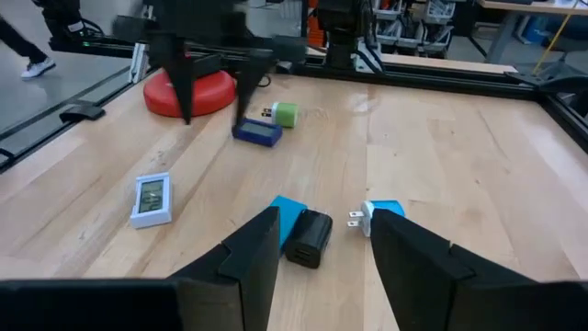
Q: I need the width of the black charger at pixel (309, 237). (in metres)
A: The black charger at pixel (309, 237) is approximately 0.031 m in width.
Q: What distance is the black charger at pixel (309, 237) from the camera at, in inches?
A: In camera coordinates, the black charger at pixel (309, 237) has a depth of 9.9 in.
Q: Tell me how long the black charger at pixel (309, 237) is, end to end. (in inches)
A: Judging from the image, the black charger at pixel (309, 237) is about 1.8 in long.
